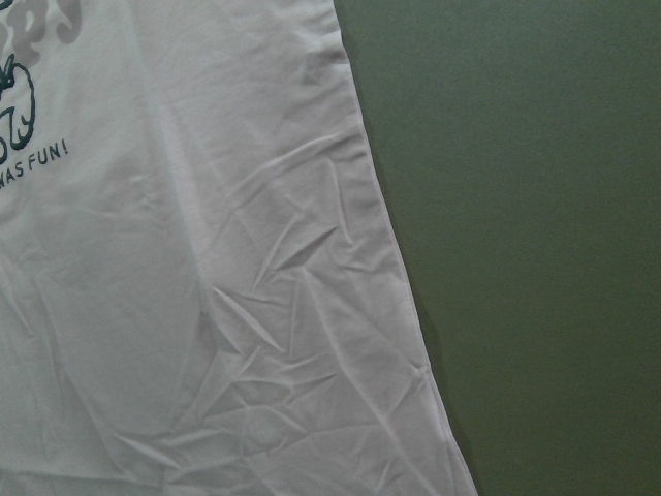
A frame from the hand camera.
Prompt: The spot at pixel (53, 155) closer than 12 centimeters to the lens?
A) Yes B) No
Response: B

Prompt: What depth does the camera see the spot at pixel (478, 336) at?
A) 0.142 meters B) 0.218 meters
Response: B

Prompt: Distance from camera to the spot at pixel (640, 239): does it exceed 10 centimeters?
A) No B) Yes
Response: B

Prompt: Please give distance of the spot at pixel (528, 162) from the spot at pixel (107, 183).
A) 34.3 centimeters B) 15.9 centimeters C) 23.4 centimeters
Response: C

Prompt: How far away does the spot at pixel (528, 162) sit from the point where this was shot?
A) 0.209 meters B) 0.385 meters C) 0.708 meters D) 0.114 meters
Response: A

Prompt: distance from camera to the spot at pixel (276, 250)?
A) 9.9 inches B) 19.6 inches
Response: A

